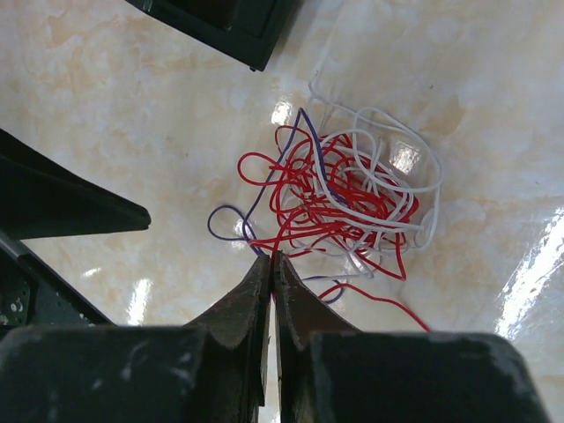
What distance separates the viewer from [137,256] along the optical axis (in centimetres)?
31.0

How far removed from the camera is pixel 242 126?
241 millimetres

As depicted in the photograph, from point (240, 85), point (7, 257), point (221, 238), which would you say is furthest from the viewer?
point (7, 257)

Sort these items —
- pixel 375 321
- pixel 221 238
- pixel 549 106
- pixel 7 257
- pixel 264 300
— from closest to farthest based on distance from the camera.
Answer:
pixel 264 300
pixel 549 106
pixel 375 321
pixel 221 238
pixel 7 257

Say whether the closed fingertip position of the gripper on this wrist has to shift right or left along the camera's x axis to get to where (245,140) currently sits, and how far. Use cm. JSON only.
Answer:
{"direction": "left", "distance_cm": 2.2}

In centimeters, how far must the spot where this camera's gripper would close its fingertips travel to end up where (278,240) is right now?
8.3

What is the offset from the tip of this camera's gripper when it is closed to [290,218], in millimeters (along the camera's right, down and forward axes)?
(9, -18, 81)

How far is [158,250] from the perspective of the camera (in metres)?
0.296

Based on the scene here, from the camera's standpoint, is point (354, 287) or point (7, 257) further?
point (7, 257)

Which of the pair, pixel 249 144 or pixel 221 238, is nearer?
pixel 249 144

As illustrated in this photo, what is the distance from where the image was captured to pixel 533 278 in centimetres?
17.2

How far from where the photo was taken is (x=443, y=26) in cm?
17.6

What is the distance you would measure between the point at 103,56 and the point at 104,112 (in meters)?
0.047

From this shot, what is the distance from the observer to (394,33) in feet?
0.616

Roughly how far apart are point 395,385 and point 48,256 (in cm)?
44.3

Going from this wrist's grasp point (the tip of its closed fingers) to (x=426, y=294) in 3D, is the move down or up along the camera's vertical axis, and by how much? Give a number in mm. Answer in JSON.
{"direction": "down", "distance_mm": 26}

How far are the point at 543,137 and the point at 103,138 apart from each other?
1.064ft

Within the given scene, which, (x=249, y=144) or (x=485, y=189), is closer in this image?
(x=485, y=189)

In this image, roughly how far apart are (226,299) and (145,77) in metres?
0.245

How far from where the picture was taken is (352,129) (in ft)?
0.668

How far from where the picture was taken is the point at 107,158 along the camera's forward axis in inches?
12.26

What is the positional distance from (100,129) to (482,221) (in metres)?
0.312

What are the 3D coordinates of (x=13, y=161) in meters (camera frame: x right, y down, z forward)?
(-0.120, -0.024, 0.152)

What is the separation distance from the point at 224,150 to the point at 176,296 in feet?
0.436

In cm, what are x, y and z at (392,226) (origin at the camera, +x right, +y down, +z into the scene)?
(6.2, 0.6, 19.2)

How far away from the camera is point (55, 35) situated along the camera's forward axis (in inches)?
12.75

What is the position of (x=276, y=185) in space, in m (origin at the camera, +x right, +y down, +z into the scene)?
(-0.004, -0.020, 0.234)
